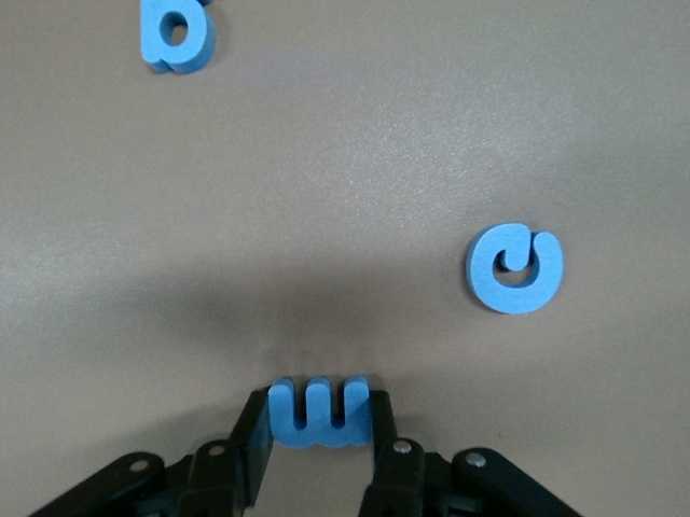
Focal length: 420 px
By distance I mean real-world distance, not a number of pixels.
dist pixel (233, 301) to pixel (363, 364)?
Looks like 5.1 cm.
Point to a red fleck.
I don't see a red fleck.
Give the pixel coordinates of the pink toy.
I can't spot any pink toy.
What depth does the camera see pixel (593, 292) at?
Looks like 14.1 cm.
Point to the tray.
No tray in view, so I can't say.
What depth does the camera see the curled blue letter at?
It's roughly 14.0 cm from the lens.
